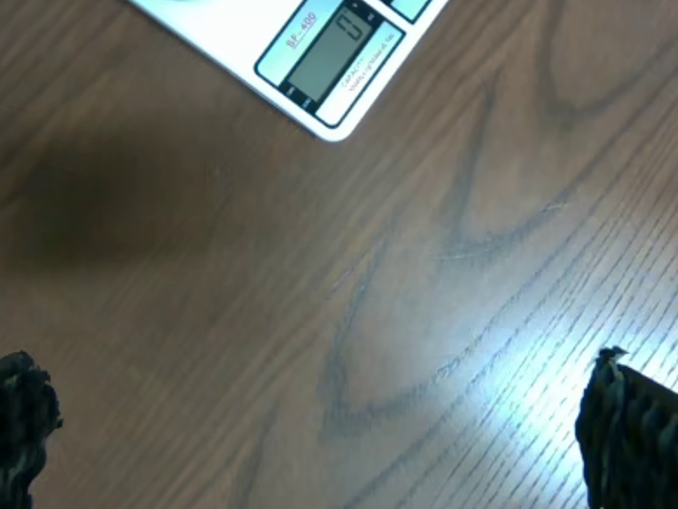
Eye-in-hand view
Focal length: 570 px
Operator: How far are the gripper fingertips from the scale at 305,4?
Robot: It measures 250 mm.
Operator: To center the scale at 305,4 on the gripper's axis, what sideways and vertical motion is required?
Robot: It's 8 mm to the left and 30 mm up.
